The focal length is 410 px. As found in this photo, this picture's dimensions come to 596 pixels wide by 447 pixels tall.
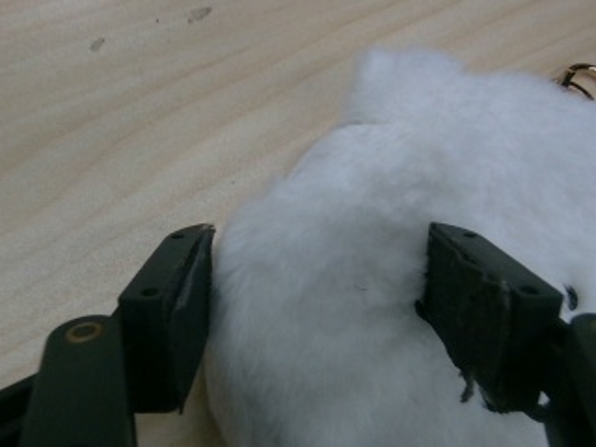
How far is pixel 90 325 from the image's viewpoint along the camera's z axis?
61 millimetres

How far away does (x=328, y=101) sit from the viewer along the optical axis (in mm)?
124

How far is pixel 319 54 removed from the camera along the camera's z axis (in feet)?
0.417

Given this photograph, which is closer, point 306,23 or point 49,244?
point 49,244

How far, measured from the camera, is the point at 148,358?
6.4cm

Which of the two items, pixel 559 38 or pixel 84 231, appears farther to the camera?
pixel 559 38

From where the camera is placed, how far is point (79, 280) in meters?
0.101

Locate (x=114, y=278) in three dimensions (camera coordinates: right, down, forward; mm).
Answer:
(-47, 14, 103)

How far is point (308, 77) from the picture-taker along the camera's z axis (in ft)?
0.409

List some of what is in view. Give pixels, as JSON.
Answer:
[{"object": "plush", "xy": [453, 187]}]

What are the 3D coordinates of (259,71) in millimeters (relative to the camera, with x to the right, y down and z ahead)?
(-12, -46, 122)

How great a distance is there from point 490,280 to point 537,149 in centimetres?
6.6

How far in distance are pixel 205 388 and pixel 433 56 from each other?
113 mm

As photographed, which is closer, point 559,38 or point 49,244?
point 49,244

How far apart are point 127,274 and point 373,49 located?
100 mm

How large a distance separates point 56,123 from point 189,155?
0.036 metres

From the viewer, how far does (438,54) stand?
124 mm

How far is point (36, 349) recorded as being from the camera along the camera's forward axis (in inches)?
3.79
